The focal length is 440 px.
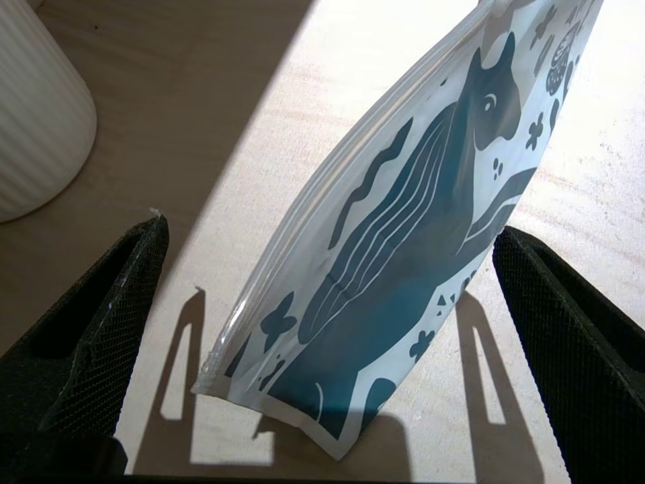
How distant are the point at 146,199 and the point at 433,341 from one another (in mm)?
134

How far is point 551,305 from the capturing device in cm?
9.6

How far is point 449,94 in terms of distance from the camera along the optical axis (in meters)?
0.108

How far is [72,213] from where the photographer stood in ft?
0.619

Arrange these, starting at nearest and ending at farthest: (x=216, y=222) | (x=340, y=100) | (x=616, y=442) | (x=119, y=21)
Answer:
(x=616, y=442), (x=216, y=222), (x=340, y=100), (x=119, y=21)

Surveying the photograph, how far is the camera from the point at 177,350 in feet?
0.537

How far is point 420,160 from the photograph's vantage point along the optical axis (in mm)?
111

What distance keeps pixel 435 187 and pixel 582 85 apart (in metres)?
0.134

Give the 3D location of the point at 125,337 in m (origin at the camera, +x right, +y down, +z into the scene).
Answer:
(-0.042, 0.020, 0.090)

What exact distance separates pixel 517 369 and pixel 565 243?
55 millimetres

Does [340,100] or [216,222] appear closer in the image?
[216,222]

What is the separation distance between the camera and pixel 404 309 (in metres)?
0.143

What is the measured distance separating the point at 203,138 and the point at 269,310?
139 millimetres

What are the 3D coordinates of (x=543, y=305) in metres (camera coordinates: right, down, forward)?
(0.048, 0.014, 0.099)

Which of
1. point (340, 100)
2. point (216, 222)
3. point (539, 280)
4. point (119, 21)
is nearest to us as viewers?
point (539, 280)

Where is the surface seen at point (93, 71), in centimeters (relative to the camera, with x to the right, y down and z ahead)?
(-12.0, -8.9, 22.2)

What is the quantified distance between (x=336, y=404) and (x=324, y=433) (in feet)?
0.036

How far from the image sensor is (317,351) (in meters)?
0.117

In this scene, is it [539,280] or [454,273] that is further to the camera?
[454,273]

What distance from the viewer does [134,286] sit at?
0.311 feet

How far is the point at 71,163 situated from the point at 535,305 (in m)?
0.187

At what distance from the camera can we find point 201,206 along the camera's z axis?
18.8cm

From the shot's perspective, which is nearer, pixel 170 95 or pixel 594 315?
pixel 594 315
